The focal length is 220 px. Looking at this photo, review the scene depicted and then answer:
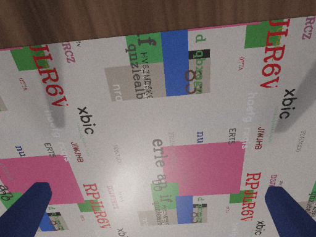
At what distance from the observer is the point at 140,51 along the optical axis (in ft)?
0.299

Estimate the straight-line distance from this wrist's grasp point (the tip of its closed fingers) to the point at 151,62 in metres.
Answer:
0.059

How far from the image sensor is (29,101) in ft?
0.339

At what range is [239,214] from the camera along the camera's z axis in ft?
0.475

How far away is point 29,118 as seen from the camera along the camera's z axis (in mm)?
108

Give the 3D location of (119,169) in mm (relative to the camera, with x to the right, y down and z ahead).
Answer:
(-22, 29, 125)

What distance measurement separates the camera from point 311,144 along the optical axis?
115mm

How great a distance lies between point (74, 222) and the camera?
0.151m

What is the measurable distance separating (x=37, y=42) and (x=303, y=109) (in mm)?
122

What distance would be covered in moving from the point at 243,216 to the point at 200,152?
0.213ft

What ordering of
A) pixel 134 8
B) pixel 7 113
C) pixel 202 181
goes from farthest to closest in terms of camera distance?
1. pixel 202 181
2. pixel 7 113
3. pixel 134 8

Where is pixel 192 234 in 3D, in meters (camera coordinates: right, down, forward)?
(0.025, 0.083, 0.157)

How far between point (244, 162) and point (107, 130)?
0.250 feet

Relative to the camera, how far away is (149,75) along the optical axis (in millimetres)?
96

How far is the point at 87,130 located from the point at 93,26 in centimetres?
5.1

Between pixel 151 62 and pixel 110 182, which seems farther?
pixel 110 182

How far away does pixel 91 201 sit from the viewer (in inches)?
5.48

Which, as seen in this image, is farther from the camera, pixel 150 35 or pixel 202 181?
pixel 202 181

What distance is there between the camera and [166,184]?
0.431 ft

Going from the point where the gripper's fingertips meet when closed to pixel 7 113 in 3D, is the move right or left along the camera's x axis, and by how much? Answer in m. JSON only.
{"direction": "left", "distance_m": 0.074}

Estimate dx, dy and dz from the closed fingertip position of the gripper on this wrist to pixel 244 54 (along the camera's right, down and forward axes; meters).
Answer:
(0.036, -0.061, -0.013)

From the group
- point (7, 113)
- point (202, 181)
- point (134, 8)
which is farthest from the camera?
point (202, 181)

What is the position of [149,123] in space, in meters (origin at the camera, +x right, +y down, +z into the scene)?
(-0.004, 0.003, 0.109)

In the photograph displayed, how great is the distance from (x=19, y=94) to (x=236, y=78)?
9.9 centimetres

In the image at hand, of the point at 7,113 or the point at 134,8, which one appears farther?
the point at 7,113

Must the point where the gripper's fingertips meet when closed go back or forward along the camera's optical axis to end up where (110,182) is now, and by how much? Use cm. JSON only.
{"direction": "forward", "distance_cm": 2.7}
